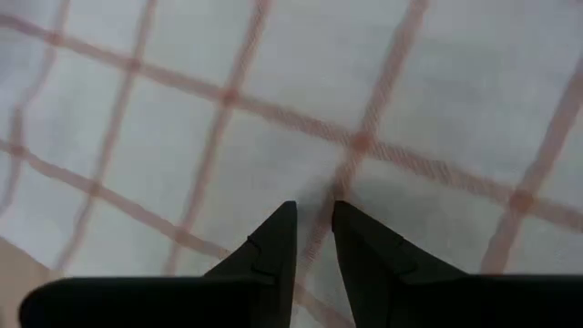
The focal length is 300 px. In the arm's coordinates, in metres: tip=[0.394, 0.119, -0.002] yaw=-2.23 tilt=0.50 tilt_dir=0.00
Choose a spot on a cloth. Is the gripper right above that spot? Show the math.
Cloth: pixel (197, 110)
Where the gripper would land: (322, 213)
Error right in the image ≈ -0.056 m
Error up in the image ≈ 0.043 m
Image right, in the arm's axes = (cos(yaw), sin(yaw)) = (cos(-2.23), sin(-2.23)) = (-0.612, -0.790)
Image up, in the arm's axes = (-sin(yaw), cos(yaw)) = (0.790, -0.612)
Move = error right × image right + error up × image up = -0.056 × (-0.612, -0.790) + 0.043 × (0.790, -0.612) = (0.068, 0.018) m
Goal = tip + move = (0.394, 0.119) + (0.068, 0.018) = (0.462, 0.137) m
Length of the move = √(0.068² + 0.018²) = 0.070 m
Lined up (within 0.02 m)? 0.070 ≥ 0.02, so no
